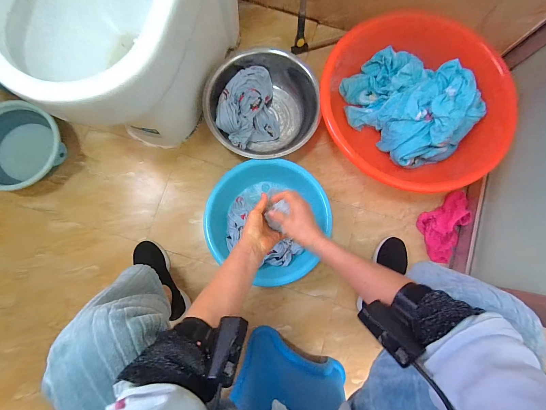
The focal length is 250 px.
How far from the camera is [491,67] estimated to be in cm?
72.5

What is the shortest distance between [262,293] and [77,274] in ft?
1.786

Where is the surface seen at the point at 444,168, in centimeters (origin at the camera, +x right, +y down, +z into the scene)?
(53.3, -11.5, 79.2)

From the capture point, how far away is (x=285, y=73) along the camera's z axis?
0.862 meters

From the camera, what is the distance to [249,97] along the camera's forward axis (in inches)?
30.56

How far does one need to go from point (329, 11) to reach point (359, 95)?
11.85 inches

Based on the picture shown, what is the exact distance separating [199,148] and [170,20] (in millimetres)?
381

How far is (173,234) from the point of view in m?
0.785

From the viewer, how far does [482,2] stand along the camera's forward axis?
71.3 cm

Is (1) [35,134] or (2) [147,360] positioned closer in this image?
(2) [147,360]

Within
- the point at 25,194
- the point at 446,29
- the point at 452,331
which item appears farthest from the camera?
the point at 25,194

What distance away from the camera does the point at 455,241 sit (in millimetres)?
780

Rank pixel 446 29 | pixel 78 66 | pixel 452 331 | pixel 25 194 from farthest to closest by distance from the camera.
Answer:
pixel 25 194, pixel 446 29, pixel 78 66, pixel 452 331

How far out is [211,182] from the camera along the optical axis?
815 millimetres

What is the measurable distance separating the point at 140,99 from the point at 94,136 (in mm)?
439

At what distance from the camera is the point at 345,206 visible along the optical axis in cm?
79.5

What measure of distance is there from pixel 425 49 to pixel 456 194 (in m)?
0.468

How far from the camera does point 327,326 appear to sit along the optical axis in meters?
0.766

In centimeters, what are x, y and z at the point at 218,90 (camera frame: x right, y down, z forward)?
(-16.5, -34.7, 77.1)

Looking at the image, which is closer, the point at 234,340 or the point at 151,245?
the point at 234,340

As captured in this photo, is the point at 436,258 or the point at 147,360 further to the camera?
the point at 436,258

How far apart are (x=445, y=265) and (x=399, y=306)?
56.5 cm

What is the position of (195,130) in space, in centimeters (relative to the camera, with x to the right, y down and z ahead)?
(-25.3, -24.2, 82.9)
